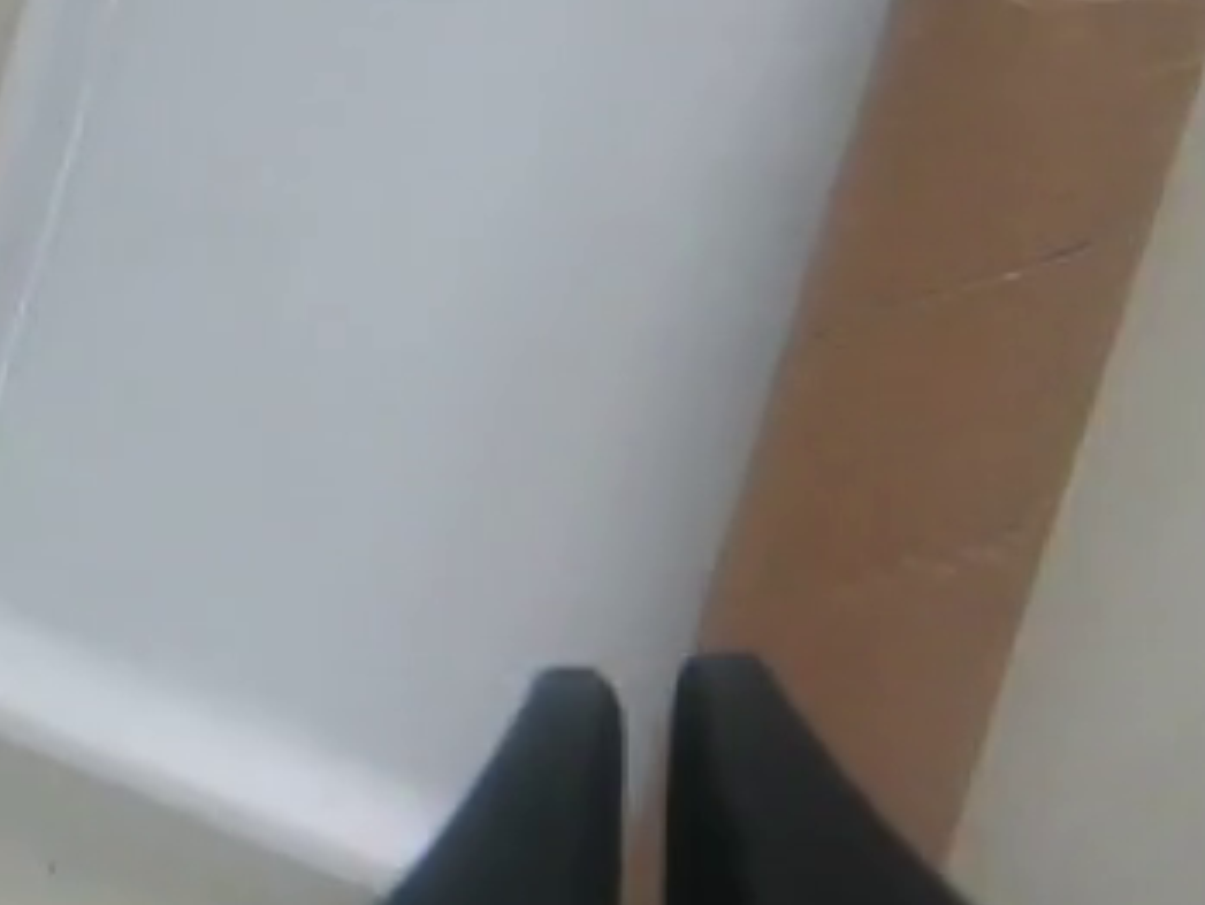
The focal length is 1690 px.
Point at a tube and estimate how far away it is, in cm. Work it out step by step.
Position in the image: (1027, 281)
Edges: (844, 171), (1138, 263)
Size in pixels = sqrt((1138 - 844)^2 + (263 - 171)^2) = 308 px
Actual size ≈ 4.3 cm
Depth = focal length * actual size / size in pixels = 1690 * 4.3 / 308 = 23.6 cm
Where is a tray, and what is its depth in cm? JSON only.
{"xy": [409, 181], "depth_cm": 30.5}
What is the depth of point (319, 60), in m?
0.305
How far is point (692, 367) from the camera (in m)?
0.300
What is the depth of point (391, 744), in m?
0.317
